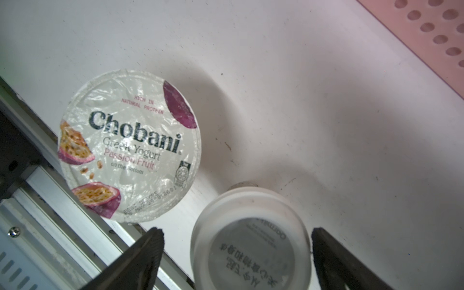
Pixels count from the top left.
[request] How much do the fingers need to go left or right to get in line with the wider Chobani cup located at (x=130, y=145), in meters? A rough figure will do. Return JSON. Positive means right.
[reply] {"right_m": -0.07}
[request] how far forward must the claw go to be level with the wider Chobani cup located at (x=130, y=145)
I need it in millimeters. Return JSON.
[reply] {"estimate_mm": 34}
